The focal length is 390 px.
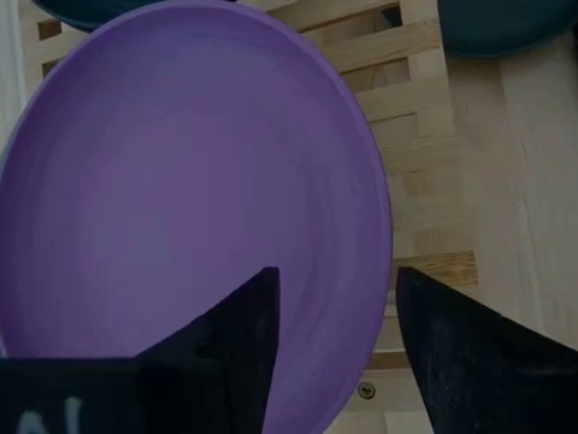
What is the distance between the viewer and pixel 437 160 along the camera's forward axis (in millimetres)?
178

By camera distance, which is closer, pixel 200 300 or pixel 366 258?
pixel 366 258

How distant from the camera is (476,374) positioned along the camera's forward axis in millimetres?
64

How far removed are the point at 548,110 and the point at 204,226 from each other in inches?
11.53

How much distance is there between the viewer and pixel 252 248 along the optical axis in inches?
6.63

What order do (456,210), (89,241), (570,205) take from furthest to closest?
(570,205) → (89,241) → (456,210)

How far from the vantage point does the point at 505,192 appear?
12.30 inches

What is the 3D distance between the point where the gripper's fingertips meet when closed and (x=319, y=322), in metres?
0.041

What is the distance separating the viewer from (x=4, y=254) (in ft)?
0.647

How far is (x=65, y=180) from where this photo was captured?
20.1cm

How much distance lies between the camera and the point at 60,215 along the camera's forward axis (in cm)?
20.1

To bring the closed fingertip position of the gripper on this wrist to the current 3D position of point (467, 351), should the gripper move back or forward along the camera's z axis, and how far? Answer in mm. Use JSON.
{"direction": "back", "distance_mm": 42}

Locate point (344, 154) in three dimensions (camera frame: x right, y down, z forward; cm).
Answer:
(2.0, -2.2, 13.8)

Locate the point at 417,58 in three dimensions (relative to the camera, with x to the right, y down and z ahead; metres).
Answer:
(0.061, -0.075, 0.182)

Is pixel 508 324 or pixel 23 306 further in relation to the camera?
pixel 23 306

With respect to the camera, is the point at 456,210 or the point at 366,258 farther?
the point at 456,210

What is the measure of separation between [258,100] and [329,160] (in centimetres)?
4.3

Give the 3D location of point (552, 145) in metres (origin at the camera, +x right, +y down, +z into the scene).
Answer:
(0.213, -0.058, 0.303)

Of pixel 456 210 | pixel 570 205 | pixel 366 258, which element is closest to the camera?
pixel 366 258

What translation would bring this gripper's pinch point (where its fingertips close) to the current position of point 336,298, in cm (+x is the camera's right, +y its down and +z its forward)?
(0.2, 0.9, 3.3)

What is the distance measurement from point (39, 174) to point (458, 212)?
0.206 metres

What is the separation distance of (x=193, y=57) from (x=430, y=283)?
14.2 cm

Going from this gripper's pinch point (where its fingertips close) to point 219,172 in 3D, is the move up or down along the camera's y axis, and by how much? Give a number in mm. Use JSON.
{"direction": "up", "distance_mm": 40}

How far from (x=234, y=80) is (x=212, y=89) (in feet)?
0.040

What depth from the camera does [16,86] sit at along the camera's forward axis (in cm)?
49.4

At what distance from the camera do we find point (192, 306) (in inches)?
7.00

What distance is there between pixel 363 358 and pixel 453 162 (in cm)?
10.1
